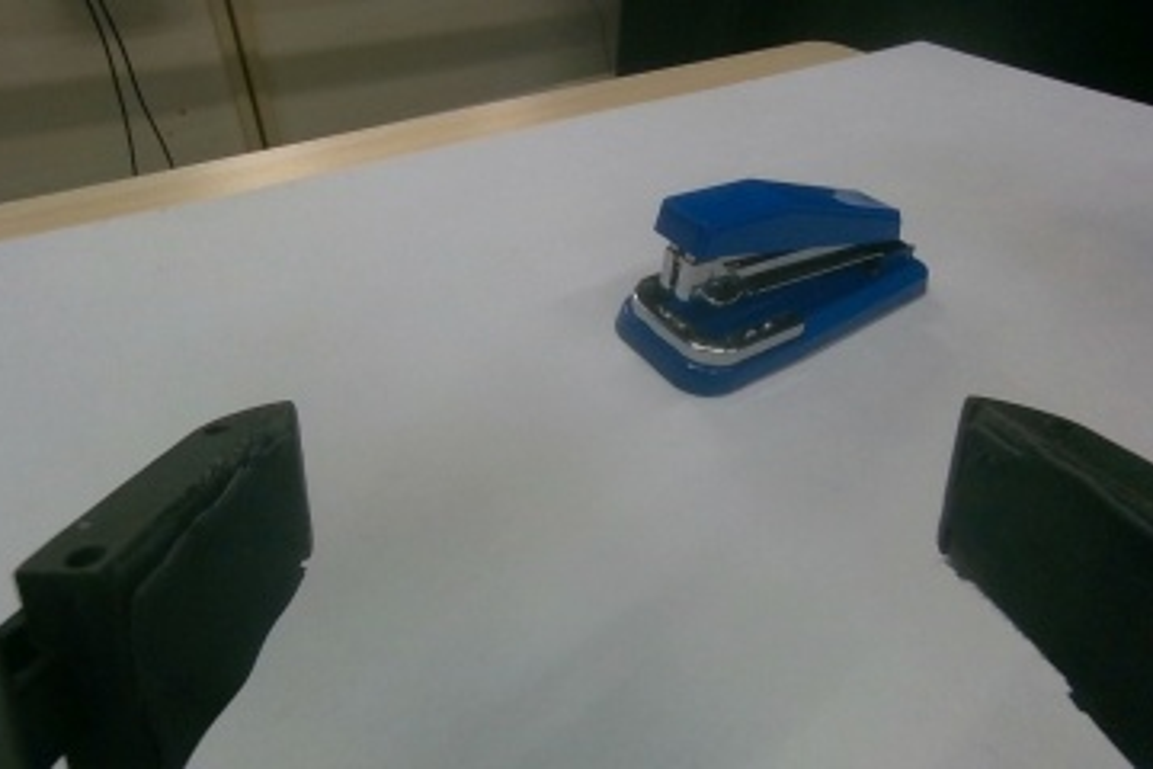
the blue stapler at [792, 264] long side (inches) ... 4.4
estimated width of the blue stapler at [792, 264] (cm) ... 6.8
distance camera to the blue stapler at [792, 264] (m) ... 0.260
